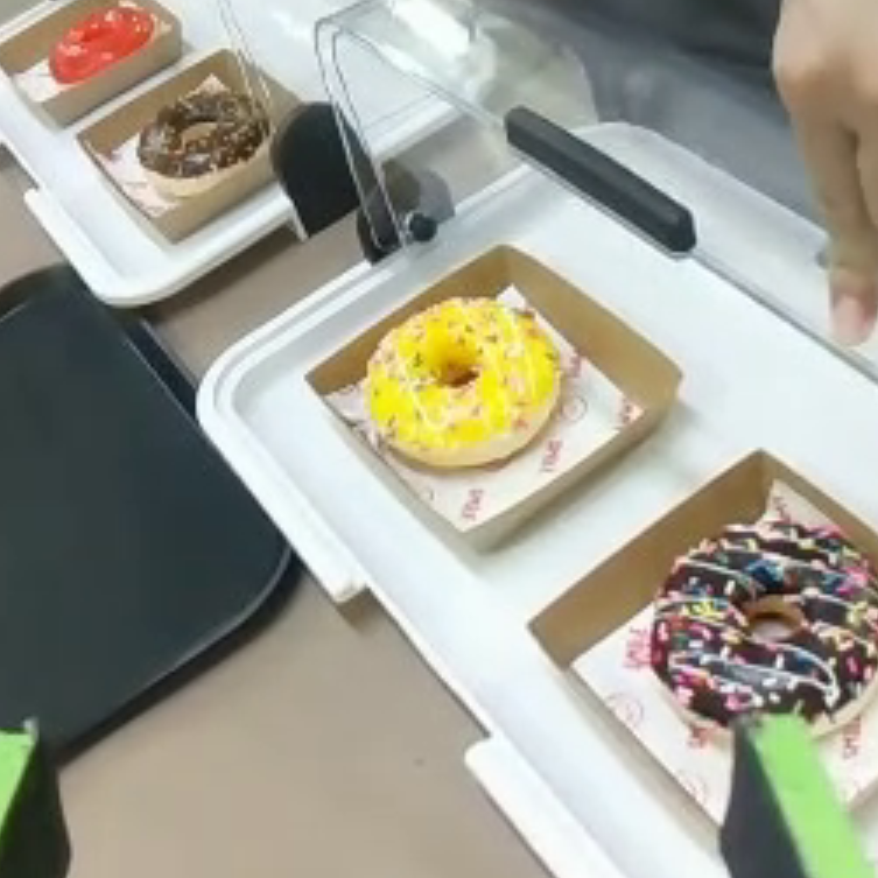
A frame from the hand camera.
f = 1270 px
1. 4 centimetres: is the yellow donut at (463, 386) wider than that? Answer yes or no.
yes
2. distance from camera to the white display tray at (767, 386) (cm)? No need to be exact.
57 centimetres
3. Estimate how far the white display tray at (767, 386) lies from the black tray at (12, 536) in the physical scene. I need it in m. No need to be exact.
0.40 metres
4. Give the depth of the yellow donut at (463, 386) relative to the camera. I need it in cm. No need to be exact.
60 centimetres
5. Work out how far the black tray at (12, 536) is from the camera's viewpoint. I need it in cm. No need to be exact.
66 centimetres
